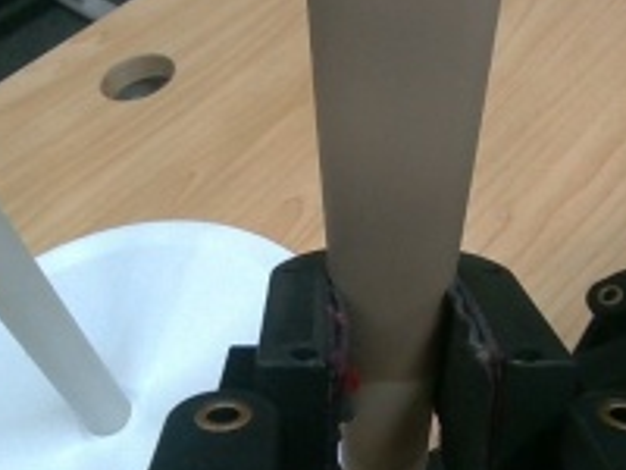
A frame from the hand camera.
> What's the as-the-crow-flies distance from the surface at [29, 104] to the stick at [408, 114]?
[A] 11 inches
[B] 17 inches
B
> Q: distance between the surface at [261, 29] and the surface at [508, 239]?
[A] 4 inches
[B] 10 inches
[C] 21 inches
B
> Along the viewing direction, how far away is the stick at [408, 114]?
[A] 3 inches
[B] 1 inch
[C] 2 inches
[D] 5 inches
A
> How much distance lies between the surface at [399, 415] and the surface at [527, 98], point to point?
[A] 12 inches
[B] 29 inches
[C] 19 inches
A
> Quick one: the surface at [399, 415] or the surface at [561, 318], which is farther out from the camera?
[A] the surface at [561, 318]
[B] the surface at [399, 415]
A
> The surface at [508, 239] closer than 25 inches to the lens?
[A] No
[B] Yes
B
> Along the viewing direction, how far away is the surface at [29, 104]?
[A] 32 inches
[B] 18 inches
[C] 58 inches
B
